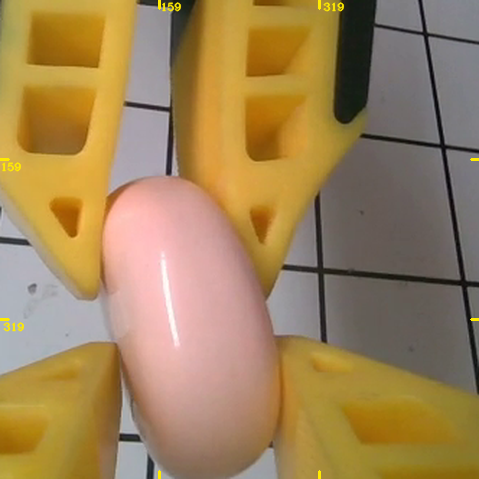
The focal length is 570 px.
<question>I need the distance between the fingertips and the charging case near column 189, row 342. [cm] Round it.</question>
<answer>2cm</answer>
